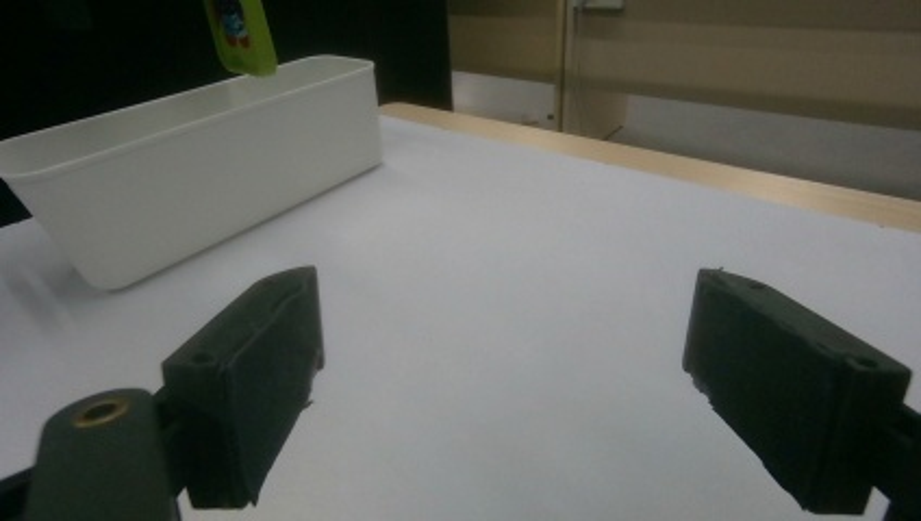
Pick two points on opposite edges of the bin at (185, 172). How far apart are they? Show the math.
Actual size: about 25.6 cm
Opposite edges: (37, 220), (379, 128)
Size in pixels = sqrt((379 - 37)^2 + (220 - 128)^2) = 354 px
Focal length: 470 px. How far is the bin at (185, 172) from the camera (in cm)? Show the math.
Depth = focal length * actual size / size in pixels = 470 * 25.6 / 354 = 34.0 cm
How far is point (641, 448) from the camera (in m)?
0.20
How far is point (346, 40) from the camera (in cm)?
117.8
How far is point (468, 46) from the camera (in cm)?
196.2
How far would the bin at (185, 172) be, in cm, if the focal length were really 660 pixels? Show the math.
Depth = focal length * actual size / size in pixels = 660 * 25.6 / 354 = 47.7 cm
